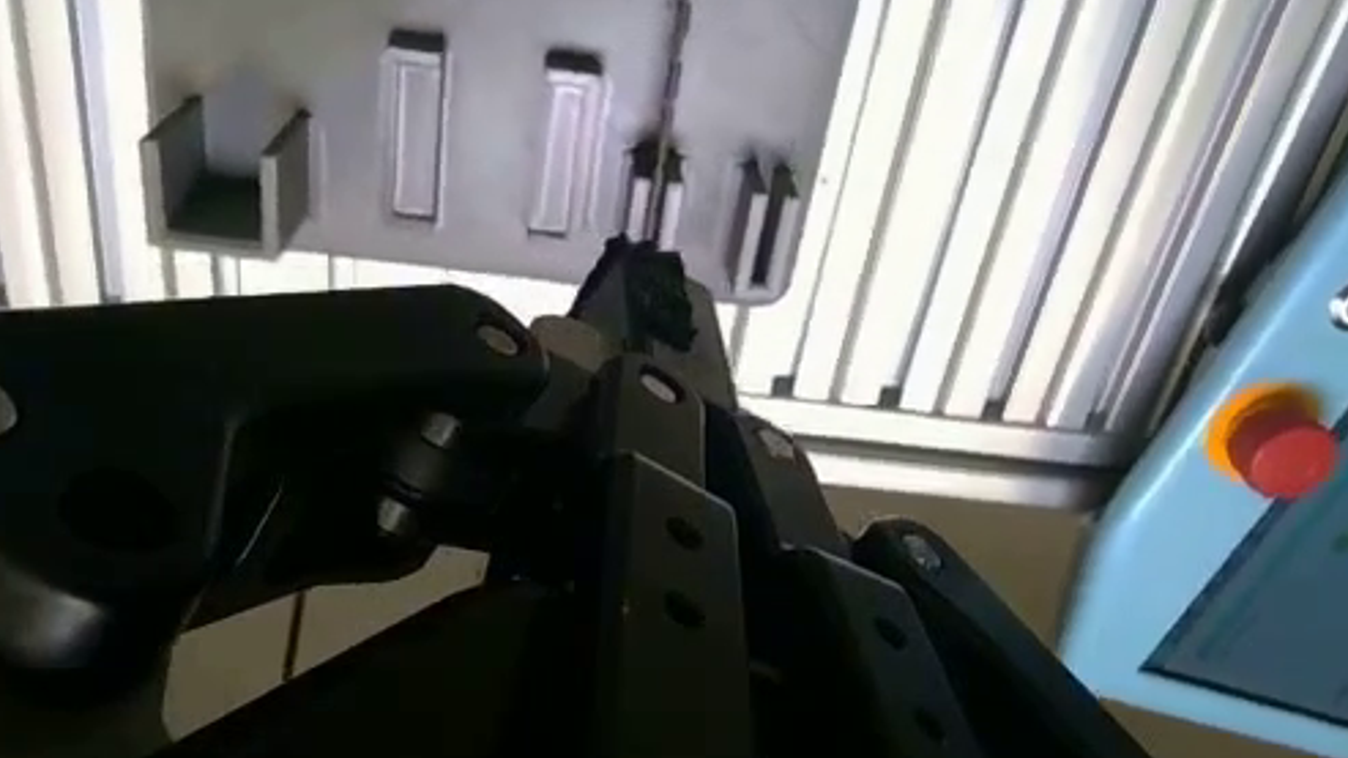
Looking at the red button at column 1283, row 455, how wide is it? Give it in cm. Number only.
3.1
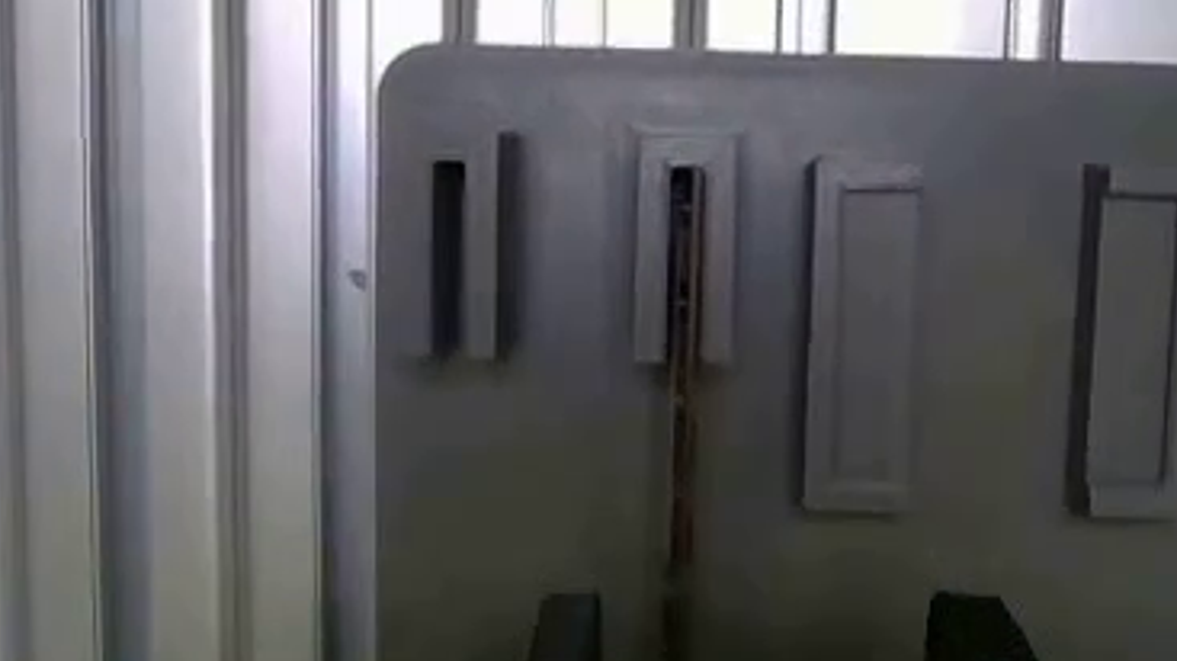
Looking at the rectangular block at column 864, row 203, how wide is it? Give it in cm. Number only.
1.8
